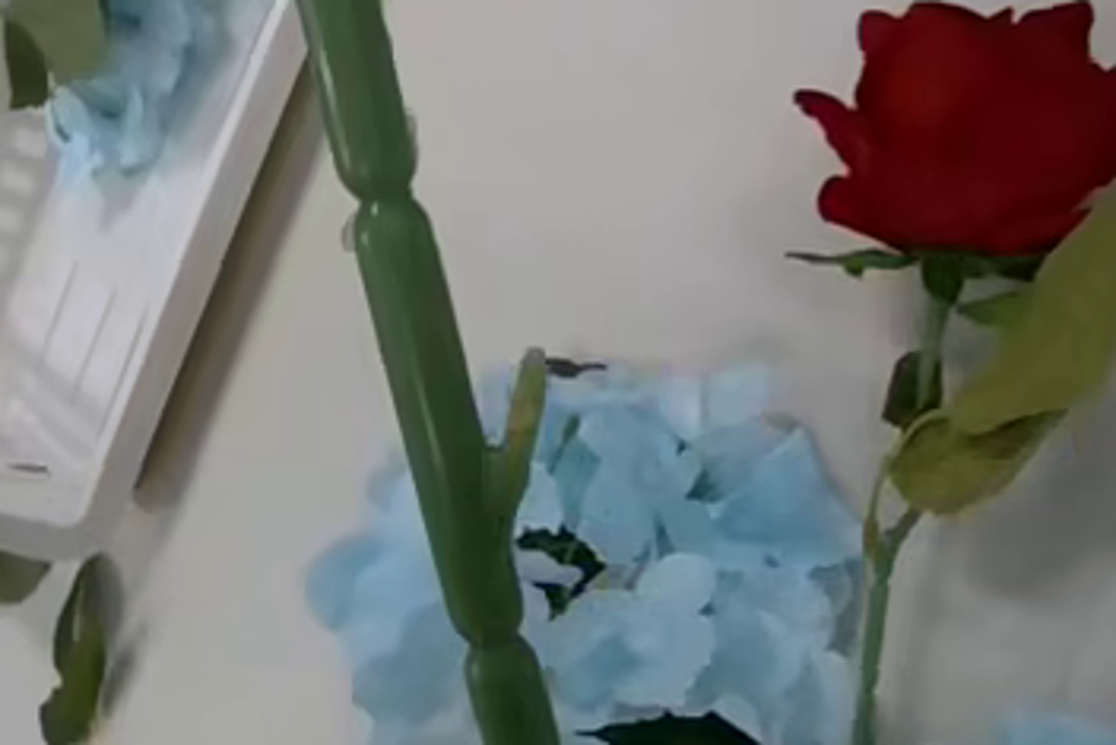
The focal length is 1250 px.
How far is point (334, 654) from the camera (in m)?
0.524
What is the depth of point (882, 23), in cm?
32.5
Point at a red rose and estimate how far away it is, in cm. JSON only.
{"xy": [943, 125], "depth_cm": 30.8}
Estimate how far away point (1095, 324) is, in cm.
28.7
